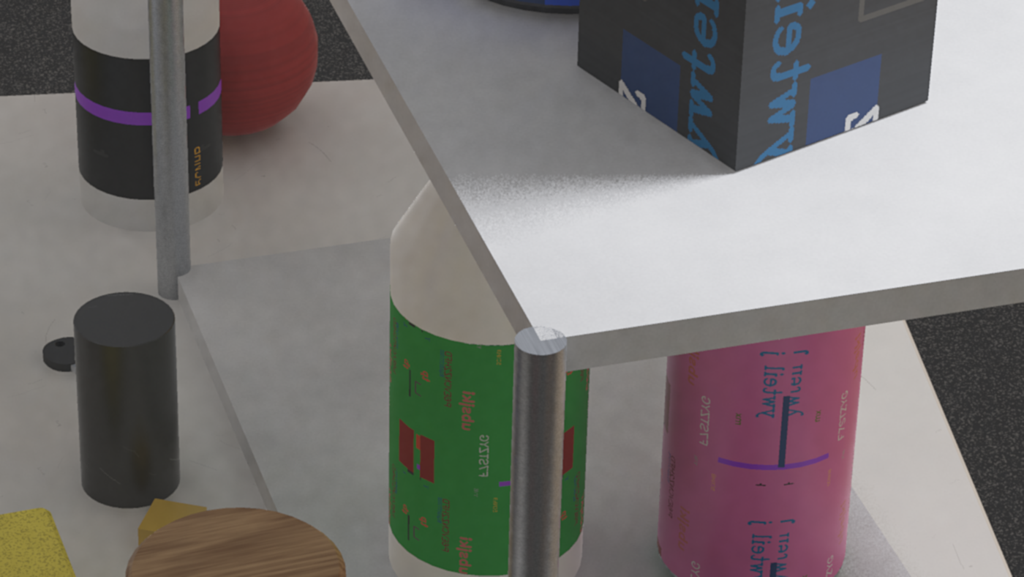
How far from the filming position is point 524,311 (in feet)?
3.023

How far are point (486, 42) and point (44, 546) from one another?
285 millimetres

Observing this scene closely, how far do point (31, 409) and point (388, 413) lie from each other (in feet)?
0.444

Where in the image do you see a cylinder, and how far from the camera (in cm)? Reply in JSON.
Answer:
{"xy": [127, 399], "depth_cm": 127.0}

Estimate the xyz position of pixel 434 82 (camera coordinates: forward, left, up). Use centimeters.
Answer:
(102.2, 2.2, 5.9)

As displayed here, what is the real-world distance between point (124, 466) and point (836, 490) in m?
0.257

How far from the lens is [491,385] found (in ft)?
3.879

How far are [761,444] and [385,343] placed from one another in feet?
0.726

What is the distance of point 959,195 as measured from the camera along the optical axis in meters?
0.975

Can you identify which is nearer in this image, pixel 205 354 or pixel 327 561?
pixel 327 561

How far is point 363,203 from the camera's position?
1.481 m

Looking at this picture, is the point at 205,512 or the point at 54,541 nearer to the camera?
the point at 205,512

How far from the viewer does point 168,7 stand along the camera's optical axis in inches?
52.97

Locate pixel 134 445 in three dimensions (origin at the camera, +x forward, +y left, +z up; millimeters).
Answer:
(1281, 135, -56)

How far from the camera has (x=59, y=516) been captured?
129.1 centimetres

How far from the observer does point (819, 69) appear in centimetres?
98.4

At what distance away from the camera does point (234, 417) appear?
1.334 metres

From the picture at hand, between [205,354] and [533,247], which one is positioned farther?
[205,354]
